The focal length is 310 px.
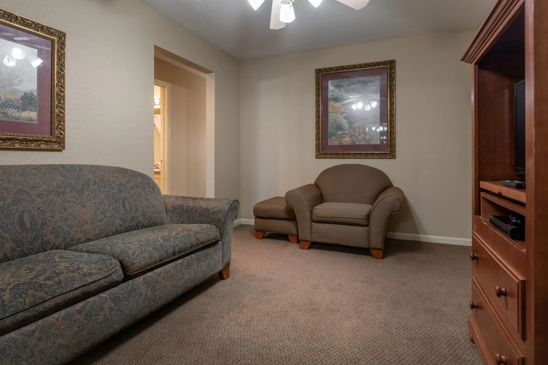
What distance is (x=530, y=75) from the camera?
0.89 m

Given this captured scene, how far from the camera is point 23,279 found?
46.3 inches

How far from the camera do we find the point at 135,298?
1574 mm

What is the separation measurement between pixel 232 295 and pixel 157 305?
1.76ft

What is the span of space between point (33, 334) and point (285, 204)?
8.73ft

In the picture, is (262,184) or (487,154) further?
(262,184)

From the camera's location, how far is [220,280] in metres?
2.37

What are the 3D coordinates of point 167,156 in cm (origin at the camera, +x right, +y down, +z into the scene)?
(-168, -41, 485)

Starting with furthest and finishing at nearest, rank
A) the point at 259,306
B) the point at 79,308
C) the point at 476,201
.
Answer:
the point at 259,306
the point at 476,201
the point at 79,308

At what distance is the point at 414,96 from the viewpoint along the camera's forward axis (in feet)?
11.9

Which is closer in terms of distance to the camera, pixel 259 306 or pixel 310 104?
pixel 259 306

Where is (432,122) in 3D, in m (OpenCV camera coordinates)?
(1.83, -0.69, 3.55)

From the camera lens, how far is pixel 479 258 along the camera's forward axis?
1.49 meters

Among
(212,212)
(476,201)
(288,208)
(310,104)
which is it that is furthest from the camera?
(310,104)

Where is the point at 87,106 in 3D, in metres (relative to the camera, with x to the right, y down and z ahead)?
(-1.46, -0.59, 2.41)

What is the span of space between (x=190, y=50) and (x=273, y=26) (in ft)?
4.33

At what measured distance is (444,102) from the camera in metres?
3.49

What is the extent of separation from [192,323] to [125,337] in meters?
0.34

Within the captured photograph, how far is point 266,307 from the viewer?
6.30ft

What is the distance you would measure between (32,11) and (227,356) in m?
2.47

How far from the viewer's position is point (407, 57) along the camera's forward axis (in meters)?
3.63

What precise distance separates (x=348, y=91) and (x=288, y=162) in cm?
122
